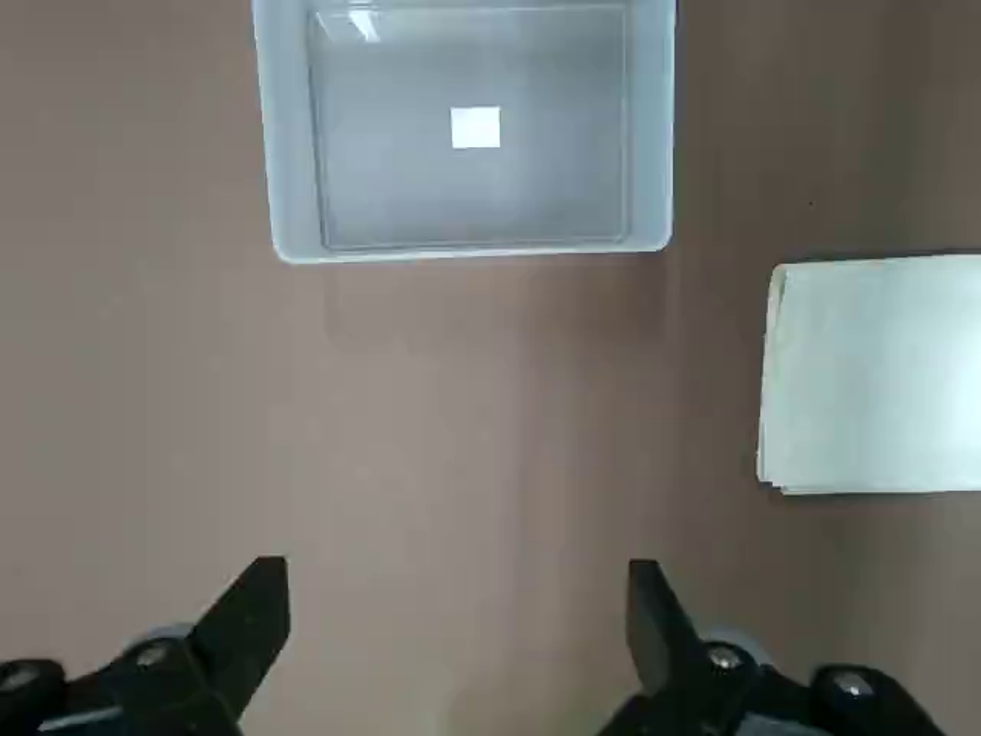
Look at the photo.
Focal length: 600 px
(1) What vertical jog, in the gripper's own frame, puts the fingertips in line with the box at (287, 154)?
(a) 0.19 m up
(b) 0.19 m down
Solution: a
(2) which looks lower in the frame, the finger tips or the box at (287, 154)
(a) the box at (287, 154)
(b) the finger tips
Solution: b
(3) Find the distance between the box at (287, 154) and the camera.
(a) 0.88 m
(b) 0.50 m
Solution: b
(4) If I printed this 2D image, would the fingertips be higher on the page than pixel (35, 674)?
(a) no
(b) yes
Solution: b
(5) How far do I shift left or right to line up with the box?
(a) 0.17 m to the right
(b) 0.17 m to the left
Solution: b
